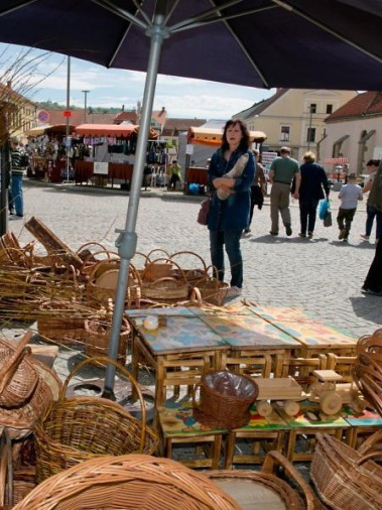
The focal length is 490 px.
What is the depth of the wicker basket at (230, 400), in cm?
221.1
